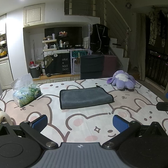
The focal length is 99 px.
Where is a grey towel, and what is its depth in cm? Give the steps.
Location: (85, 97)
Edge pixels: (59, 100), (110, 94)
Apparent span = sqrt((110 - 59)^2 + (100 - 94)^2) = 51 px
Physical span ≈ 31.0 cm
Distance from the camera = focal length * physical span / apparent span = 99 * 31.0 / 51 = 60.2 cm
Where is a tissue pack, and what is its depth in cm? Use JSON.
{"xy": [27, 92], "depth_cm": 52.6}
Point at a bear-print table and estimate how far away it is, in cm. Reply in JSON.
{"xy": [80, 125], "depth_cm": 41.9}
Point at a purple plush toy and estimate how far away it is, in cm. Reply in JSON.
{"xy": [121, 80], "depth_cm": 68.6}
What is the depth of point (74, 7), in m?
1.578
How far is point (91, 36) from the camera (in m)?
1.928
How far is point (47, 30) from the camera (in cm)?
203.7
